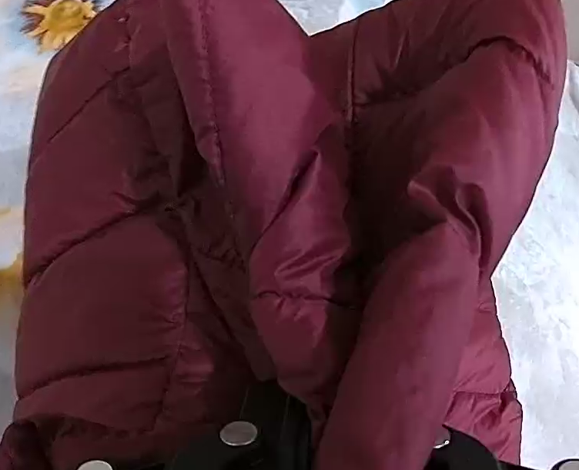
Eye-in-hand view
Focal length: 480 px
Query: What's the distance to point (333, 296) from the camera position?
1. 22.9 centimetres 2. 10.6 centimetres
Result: 2
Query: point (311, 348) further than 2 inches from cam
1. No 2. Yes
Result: 2
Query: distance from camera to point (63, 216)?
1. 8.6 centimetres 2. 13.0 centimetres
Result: 2
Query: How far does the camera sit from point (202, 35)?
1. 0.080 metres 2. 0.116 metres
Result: 2
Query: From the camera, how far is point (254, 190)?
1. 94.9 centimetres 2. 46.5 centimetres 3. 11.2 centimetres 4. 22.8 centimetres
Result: 3
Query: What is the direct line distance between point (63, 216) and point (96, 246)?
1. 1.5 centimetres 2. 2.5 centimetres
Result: 1
